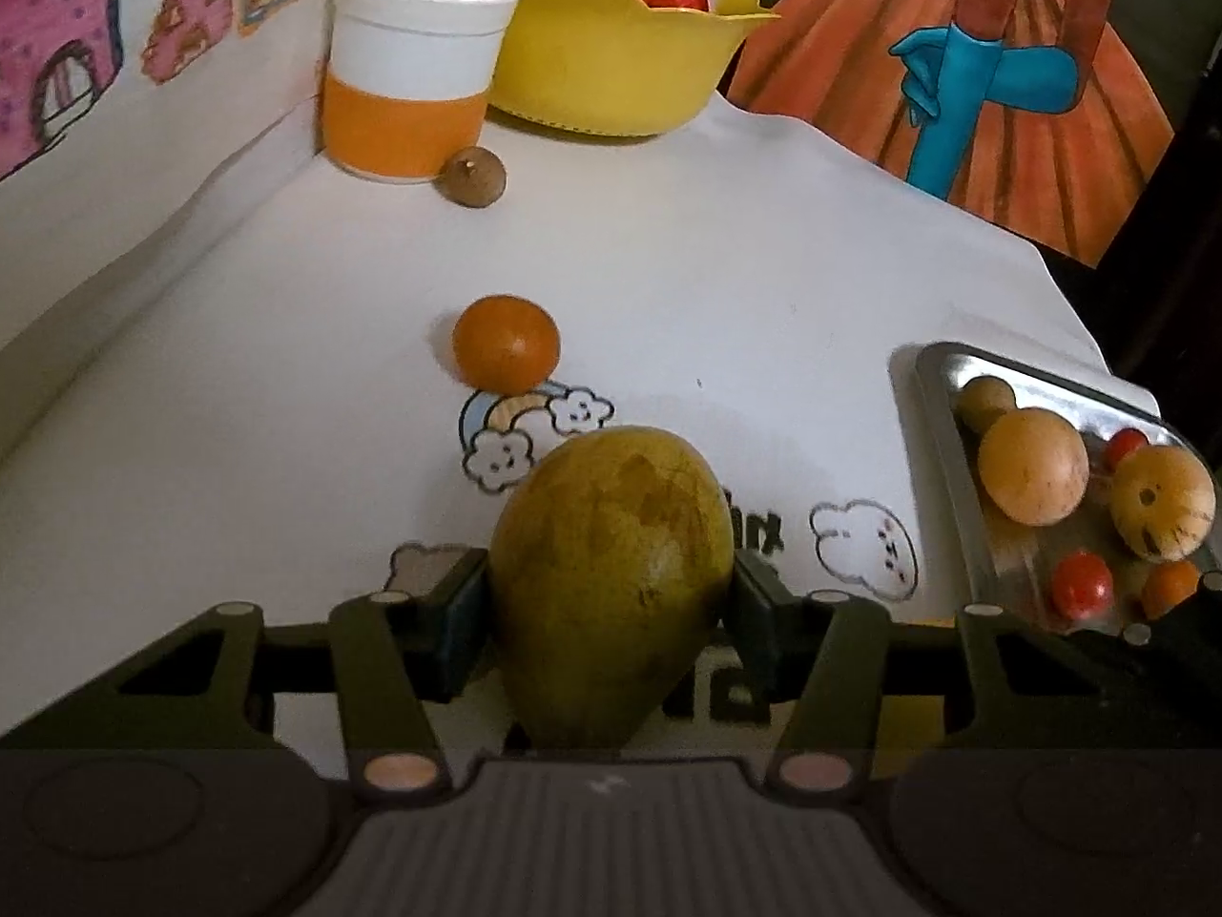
- To push the small red tomato at (1081,579) closer to the small orange at (504,339), which way in the camera image should the gripper shove it, right or left?
- left
- Which direction word would mislead someone about where the small orange at (504,339) is relative to the small red tomato at (1081,579), right or left?
- right
- If you read the photo like a line of Hebrew text, does the metal tray at (1007,558) come before or after the middle?
- before
